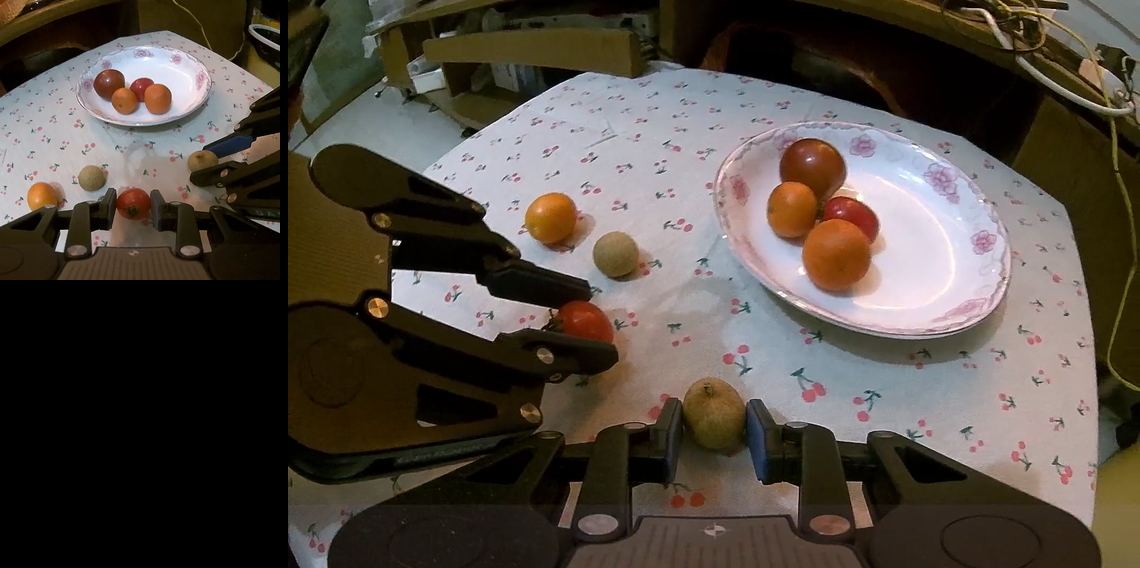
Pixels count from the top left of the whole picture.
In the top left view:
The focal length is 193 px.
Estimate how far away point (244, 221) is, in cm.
7.7
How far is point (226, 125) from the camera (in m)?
0.22
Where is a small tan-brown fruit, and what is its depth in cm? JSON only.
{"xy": [202, 160], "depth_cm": 16.4}
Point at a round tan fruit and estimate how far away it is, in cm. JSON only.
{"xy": [91, 177], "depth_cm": 18.0}
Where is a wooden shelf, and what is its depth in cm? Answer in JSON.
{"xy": [34, 24], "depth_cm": 25.6}
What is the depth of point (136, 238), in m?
0.16
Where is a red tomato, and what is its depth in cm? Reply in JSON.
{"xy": [132, 202], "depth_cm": 13.9}
